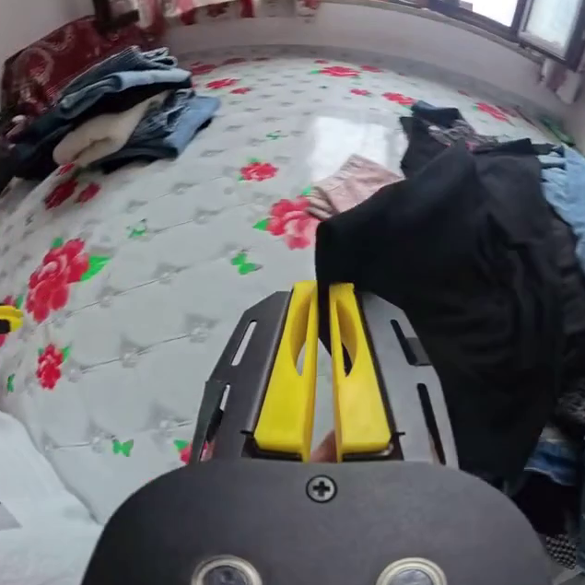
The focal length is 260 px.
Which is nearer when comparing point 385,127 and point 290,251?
point 290,251

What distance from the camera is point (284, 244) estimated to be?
417 millimetres

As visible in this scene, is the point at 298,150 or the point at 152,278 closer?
the point at 152,278

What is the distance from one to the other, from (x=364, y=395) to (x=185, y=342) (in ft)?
1.058

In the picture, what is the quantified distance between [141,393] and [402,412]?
0.353 m

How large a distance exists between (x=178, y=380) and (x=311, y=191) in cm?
38.4

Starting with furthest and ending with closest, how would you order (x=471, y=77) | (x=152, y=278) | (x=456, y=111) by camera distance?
(x=471, y=77)
(x=456, y=111)
(x=152, y=278)

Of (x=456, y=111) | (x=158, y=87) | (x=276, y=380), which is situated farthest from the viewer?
(x=456, y=111)

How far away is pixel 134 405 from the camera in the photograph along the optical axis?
0.296 meters

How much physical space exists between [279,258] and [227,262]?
8.4 centimetres

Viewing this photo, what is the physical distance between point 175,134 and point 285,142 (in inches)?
11.09

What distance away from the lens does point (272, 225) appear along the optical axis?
43.9cm

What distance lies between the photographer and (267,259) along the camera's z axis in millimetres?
404

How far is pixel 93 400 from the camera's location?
0.970 ft

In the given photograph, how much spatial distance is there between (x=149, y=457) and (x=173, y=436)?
0.047 meters

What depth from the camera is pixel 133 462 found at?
26.0cm

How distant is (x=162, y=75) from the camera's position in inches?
17.95

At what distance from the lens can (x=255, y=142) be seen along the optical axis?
0.578 metres

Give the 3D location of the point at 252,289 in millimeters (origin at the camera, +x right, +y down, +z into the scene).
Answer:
(-59, -4, 378)

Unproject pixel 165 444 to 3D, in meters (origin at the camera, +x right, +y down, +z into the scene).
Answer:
(-0.164, 0.191, 0.275)

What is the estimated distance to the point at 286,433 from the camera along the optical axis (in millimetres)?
61

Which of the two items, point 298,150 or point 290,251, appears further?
point 298,150

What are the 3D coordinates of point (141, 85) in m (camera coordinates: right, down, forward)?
(-0.366, -0.479, 0.431)
